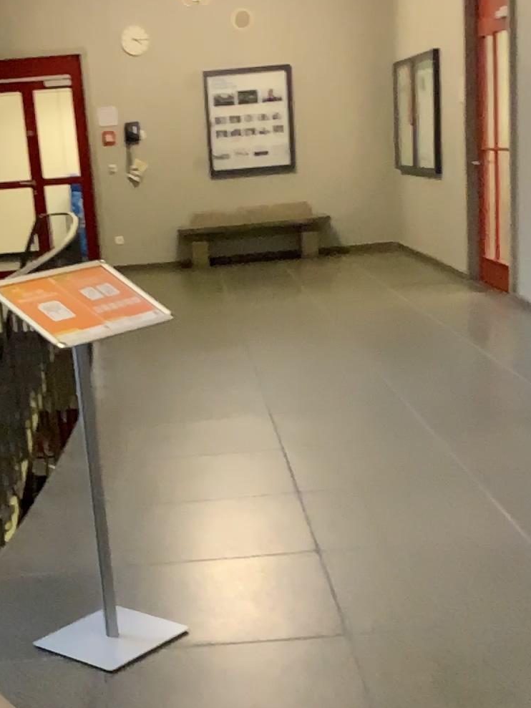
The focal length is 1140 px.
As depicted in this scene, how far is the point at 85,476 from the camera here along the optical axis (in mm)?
4790

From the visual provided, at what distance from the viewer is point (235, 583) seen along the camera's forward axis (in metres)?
3.63

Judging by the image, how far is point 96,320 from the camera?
2.99 meters

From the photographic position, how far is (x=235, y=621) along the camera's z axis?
11.0 ft

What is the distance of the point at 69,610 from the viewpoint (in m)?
3.47

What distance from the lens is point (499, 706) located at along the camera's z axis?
277 centimetres

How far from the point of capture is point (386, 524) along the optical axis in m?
4.11
